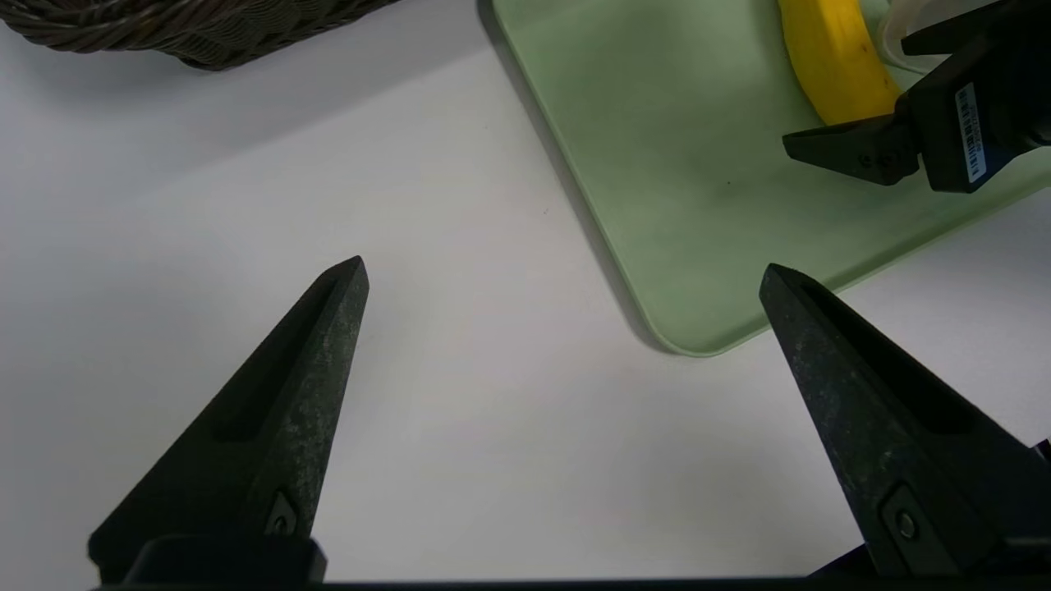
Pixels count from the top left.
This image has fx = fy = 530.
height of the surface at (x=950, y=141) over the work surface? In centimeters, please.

Its height is 11.1 cm.

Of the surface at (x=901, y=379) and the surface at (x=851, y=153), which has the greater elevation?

It's the surface at (x=901, y=379).

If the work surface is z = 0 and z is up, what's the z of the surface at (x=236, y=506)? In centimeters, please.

It's 23.5 cm up.

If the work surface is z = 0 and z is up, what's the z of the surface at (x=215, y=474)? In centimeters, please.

It's 23.1 cm up.

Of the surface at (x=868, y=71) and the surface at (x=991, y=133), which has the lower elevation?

It's the surface at (x=868, y=71).

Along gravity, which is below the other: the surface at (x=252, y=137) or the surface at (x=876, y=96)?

It's the surface at (x=252, y=137).

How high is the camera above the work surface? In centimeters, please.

The camera is at 30.5 cm.

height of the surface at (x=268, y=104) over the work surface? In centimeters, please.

It's 0.0 cm up.

